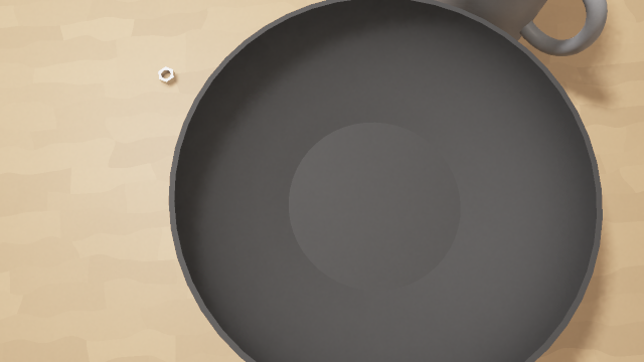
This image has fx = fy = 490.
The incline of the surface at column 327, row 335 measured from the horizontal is 31°.
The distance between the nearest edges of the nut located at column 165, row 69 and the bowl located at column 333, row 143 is 59 mm.
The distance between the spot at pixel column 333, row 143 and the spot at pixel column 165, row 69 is 123 mm.
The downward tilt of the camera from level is 76°.
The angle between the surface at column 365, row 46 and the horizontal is 43°.
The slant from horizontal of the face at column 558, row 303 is 77°.
